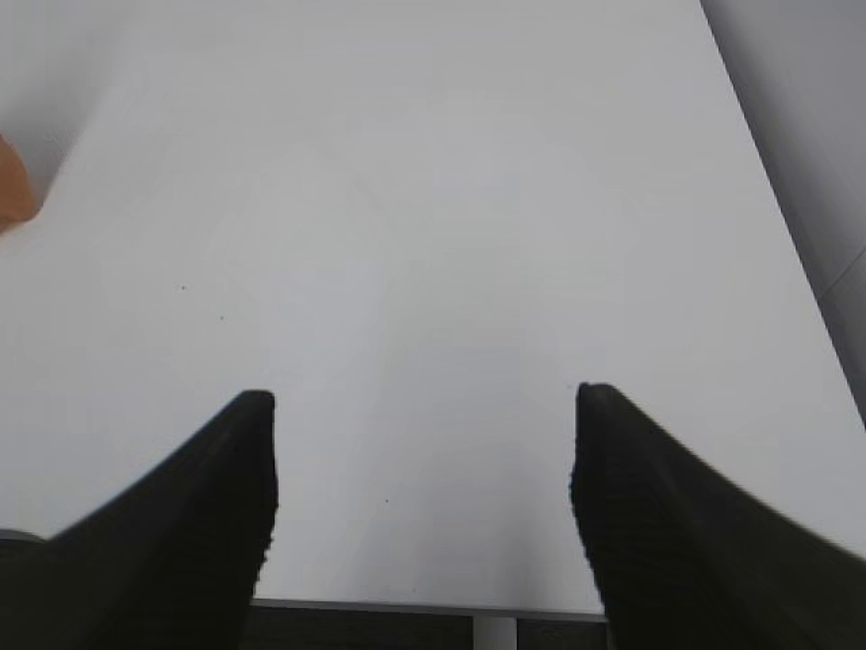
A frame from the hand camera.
How far does the bottle seen at [15, 180] sit from the gripper fingertips?
A) 0.20 metres B) 0.39 metres
Answer:
B
